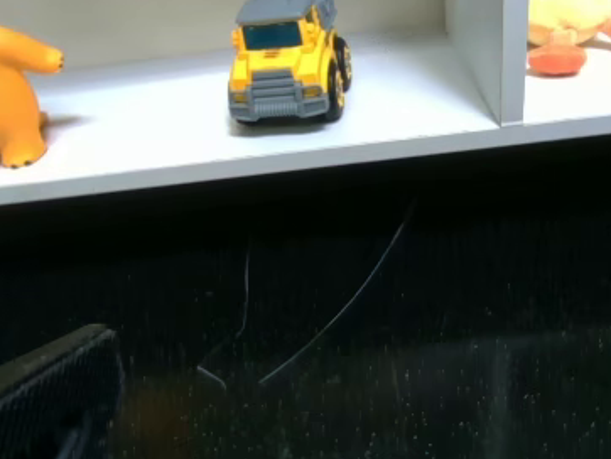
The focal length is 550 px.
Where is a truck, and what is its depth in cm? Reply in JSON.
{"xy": [291, 76], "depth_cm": 30.1}
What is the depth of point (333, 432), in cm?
25.7
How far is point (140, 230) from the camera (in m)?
0.42
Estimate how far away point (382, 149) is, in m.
0.30
